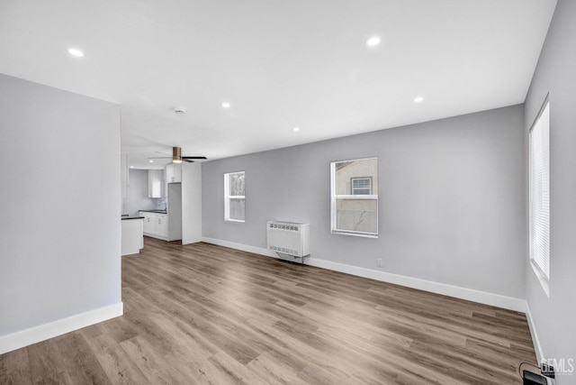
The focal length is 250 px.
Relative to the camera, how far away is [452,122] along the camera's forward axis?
133 inches

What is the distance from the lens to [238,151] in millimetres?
5832

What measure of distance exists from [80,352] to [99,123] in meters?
2.26

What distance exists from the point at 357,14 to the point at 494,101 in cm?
239

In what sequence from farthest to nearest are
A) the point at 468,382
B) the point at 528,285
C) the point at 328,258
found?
the point at 328,258, the point at 528,285, the point at 468,382

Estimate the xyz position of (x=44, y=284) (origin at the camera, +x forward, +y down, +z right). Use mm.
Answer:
(2373, 881, -2337)

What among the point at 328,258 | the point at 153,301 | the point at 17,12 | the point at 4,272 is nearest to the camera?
the point at 17,12

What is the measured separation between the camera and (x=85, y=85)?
2.37 meters

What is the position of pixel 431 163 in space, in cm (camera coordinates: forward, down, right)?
(354, -41, 206)

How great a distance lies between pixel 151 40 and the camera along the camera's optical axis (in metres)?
1.67

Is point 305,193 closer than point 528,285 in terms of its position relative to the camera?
No

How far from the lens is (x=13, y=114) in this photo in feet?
7.36

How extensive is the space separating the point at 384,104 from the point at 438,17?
143 cm

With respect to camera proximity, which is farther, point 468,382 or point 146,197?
point 146,197

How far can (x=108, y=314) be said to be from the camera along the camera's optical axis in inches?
109

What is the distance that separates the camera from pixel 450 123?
134 inches

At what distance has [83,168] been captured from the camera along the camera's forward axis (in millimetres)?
2627

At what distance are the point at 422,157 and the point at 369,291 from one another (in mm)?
2101

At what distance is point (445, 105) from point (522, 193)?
53.8 inches

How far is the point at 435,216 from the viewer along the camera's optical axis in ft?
11.5

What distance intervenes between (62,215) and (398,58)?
135 inches

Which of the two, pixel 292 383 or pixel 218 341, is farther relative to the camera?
pixel 218 341

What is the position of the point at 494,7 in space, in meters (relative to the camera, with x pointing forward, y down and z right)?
(1.40, -1.05, 1.17)
